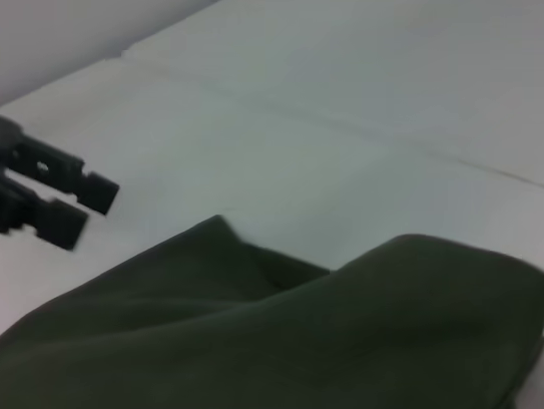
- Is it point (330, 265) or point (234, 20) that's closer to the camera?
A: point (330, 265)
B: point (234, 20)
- A
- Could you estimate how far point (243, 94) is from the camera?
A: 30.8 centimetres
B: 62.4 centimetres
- B
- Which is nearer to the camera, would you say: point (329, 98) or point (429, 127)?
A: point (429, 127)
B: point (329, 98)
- A
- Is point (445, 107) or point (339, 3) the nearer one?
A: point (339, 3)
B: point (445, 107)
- B
